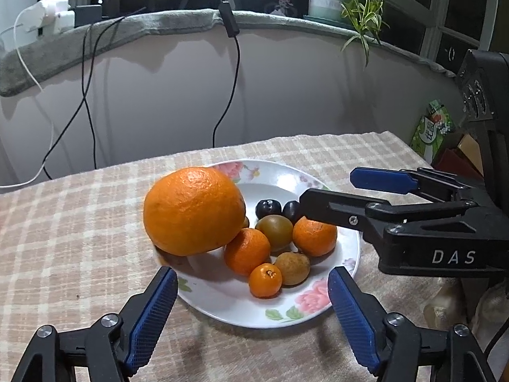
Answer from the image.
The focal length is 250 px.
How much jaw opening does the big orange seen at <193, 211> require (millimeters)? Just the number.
69

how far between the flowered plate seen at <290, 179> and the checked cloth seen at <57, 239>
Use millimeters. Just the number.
267

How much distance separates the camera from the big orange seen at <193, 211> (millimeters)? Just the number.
143

